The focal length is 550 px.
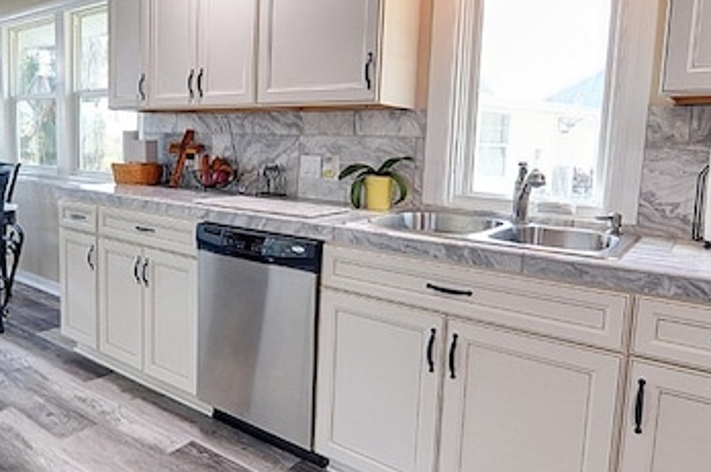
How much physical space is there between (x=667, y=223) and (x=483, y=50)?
0.93 m

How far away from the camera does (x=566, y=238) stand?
7.07 ft

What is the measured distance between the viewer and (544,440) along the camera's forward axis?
5.52ft

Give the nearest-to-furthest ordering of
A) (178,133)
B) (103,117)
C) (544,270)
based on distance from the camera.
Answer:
(544,270)
(178,133)
(103,117)

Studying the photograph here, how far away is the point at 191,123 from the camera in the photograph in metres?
3.19

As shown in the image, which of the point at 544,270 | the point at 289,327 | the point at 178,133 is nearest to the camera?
the point at 544,270

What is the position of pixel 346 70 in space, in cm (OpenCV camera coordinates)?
(-5, -69, 224)

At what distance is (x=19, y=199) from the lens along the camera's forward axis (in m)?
4.30

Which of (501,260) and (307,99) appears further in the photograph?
(307,99)

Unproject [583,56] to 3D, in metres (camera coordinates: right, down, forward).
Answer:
(0.84, -0.69, 2.21)

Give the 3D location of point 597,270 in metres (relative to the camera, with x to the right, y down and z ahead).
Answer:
(0.61, 0.08, 1.55)

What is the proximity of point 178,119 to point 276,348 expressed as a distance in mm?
1772

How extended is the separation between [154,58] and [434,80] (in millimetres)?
1523

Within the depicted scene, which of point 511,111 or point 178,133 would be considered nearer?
point 511,111

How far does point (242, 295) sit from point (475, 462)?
1000mm

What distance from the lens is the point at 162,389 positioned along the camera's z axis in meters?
2.58

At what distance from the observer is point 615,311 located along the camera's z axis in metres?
1.56

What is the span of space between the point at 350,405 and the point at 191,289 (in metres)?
0.85

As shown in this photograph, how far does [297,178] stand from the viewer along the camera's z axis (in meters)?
2.79

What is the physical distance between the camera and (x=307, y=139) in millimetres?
2745

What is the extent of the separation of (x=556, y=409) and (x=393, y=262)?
609mm

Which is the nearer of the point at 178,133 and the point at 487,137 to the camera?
the point at 487,137

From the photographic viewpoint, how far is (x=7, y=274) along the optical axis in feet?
11.6
